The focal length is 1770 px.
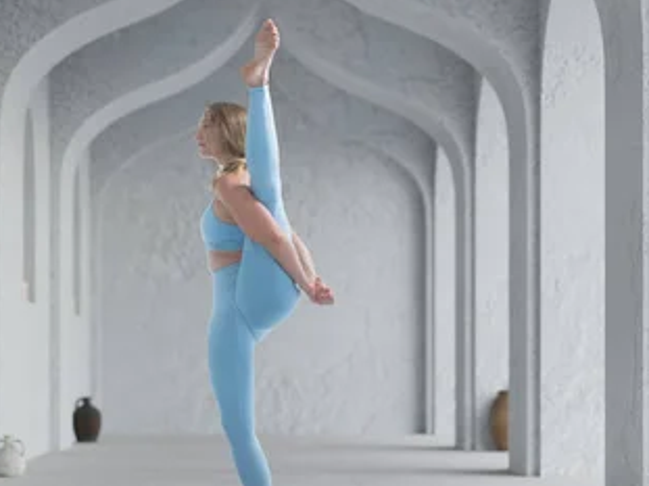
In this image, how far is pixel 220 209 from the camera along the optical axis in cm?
682

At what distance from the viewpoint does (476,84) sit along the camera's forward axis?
1558 centimetres

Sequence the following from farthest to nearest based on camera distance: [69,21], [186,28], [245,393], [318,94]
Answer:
[318,94]
[186,28]
[69,21]
[245,393]

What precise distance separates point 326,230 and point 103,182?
2.87 m

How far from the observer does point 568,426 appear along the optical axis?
12502 millimetres

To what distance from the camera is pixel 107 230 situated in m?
20.1

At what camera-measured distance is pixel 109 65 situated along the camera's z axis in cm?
1488

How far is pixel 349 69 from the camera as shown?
1534 centimetres

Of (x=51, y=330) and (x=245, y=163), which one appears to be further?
(x=51, y=330)

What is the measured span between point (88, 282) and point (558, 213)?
25.2ft

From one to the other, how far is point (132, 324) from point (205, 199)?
1.65m

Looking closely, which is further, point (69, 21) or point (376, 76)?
point (376, 76)

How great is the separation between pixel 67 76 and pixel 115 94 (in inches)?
17.9

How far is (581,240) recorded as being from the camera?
12.4m

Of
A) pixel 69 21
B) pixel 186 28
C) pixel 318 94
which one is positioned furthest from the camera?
pixel 318 94

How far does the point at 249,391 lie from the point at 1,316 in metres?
6.28

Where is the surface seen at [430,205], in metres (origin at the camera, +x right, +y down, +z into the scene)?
(1.19, -0.42, 19.78)

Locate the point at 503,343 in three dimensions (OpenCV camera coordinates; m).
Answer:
(1.64, 0.92, 16.23)

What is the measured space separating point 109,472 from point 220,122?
248 inches

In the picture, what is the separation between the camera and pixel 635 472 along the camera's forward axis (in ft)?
29.0

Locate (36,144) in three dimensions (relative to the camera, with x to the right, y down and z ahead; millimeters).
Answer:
(-2339, -797, 14293)

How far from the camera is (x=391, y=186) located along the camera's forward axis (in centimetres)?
2029

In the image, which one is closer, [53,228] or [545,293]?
[545,293]
